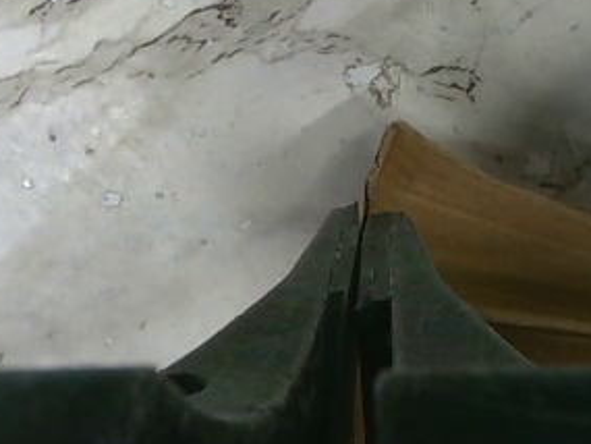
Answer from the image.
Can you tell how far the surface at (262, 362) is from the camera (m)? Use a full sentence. From the lens, the surface at (262, 362) is about 0.083 m away.
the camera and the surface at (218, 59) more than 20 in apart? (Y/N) N
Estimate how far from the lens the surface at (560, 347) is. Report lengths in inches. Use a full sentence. In camera coordinates, the surface at (560, 347) has a depth of 7.1 in.
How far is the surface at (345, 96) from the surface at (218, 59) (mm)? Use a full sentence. Measured in 3D, the distance from the surface at (345, 96) to the surface at (218, 59) is 27 mm.
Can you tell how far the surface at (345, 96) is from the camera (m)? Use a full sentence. Along the camera's viewing axis, the surface at (345, 96) is 0.171 m out.
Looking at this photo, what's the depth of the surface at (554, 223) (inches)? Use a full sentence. The surface at (554, 223) sits 6.5 in from the camera.
